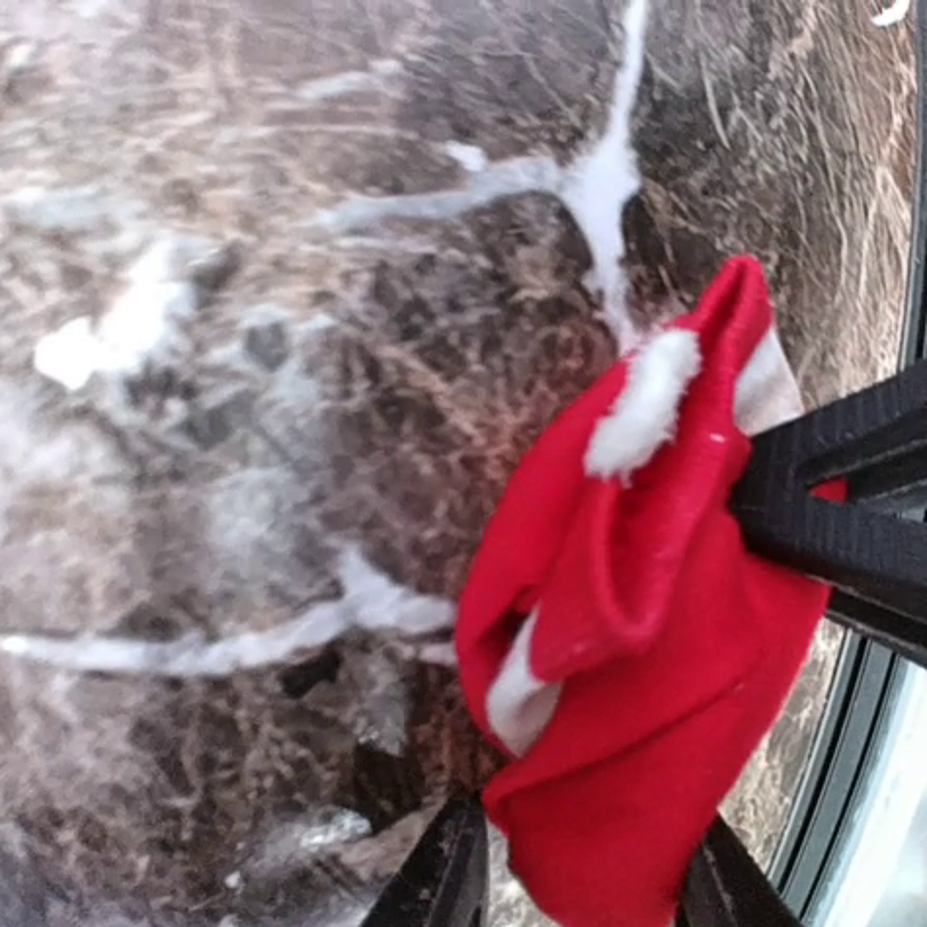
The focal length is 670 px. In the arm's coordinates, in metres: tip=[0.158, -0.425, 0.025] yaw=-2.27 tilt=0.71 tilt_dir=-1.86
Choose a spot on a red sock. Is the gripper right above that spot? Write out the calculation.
Red sock: at (635, 644)
Going straight down, the gripper lands at: (575, 826)
Offset right in the image ≈ -0.003 m
Offset up in the image ≈ 0.036 m
Image right, in the arm's axes = (cos(yaw), sin(yaw)) = (cos(-2.27), sin(-2.27)) = (-0.644, -0.765)
Image up, in the arm's axes = (-sin(yaw), cos(yaw)) = (0.765, -0.644)
Move = offset right × image right + offset up × image up = -0.003 × (-0.644, -0.765) + 0.036 × (0.765, -0.644) = (0.029, -0.021) m
Goal = tip + move = (0.158, -0.425) + (0.029, -0.021) = (0.187, -0.446) m
Length of the move = √(0.029² + (-0.021)²) = 0.036 m
Lined up (within 0.02 m)? 0.036 ≥ 0.02, so no
